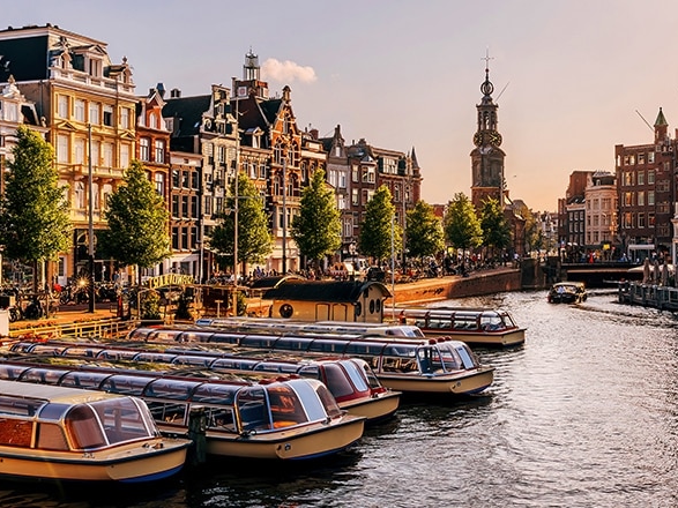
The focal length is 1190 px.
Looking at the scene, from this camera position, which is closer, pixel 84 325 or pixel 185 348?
pixel 185 348

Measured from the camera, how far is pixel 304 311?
61.3m

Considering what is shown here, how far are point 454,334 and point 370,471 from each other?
1249 inches

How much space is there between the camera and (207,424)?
30.2 meters

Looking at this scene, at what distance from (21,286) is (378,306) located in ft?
79.4

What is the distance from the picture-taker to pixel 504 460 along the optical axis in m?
30.7

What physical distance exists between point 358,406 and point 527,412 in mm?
6330

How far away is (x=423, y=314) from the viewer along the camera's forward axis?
209 feet

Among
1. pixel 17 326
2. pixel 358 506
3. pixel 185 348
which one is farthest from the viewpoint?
pixel 17 326

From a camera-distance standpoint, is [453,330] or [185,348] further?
[453,330]

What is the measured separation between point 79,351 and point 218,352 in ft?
17.3

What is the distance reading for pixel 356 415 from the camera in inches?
1382

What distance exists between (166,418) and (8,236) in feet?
128

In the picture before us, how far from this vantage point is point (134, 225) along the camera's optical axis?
7581 cm

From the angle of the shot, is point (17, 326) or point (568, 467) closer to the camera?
point (568, 467)

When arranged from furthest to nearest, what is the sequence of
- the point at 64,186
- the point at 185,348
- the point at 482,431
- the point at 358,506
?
the point at 64,186 → the point at 185,348 → the point at 482,431 → the point at 358,506

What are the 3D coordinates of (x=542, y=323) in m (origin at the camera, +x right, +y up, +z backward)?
(12.76, -4.40, -74.21)

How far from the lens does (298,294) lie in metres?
61.5

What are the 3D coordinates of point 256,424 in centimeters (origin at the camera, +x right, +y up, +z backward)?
(-201, -422, -2992)

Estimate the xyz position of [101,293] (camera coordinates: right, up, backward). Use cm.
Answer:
(-1447, -244, -7499)

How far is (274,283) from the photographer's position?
231ft

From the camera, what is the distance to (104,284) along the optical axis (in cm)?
7696

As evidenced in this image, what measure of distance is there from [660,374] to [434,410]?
11.9m
